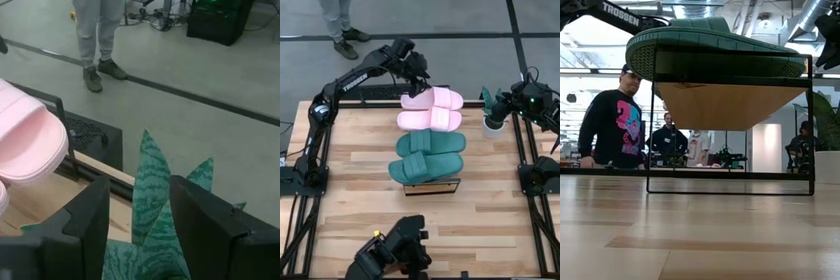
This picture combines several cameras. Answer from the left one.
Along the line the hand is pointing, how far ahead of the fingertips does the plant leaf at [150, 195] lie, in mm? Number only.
98
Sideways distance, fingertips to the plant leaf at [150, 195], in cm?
2.0 to the right
